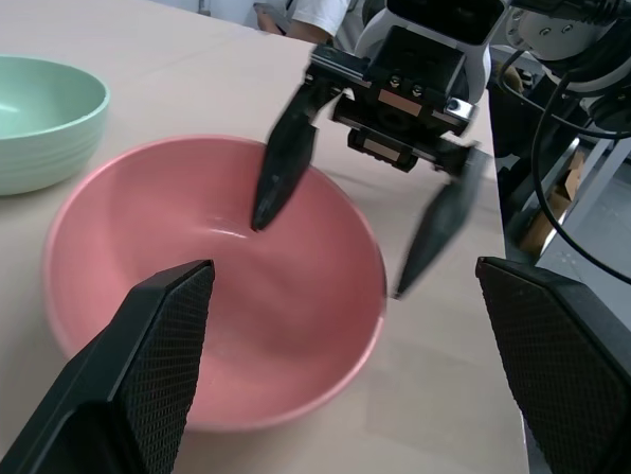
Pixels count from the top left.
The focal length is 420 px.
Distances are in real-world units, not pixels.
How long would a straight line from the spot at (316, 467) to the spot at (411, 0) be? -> About 0.195 meters.
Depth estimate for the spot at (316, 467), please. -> About 0.177 meters.
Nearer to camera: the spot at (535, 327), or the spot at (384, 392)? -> The spot at (535, 327).
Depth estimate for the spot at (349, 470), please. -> About 0.178 meters.
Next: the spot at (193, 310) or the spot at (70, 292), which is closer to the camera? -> The spot at (193, 310).
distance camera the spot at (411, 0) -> About 0.163 meters.
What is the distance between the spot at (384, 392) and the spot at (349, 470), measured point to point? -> About 0.043 meters.
